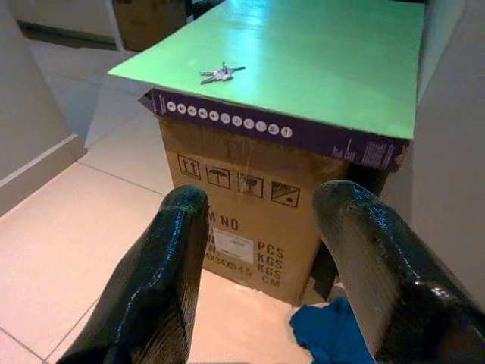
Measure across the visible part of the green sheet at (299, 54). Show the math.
True size ≈ 43.5 cm
Edges: (169, 37), (416, 71)
Apparent size = √((416 - 169)² + (71 - 37)²) = 249 px
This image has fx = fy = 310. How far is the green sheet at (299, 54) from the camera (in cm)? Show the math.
Distance from the camera = focal length × true size / apparent size = 310 × 43.5 / 249 = 54.2 cm
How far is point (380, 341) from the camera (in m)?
0.068
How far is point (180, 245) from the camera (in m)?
0.068
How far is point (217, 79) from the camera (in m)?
0.452
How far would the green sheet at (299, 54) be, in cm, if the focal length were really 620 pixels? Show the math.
Distance from the camera = focal length × true size / apparent size = 620 × 43.5 / 249 = 108.3 cm
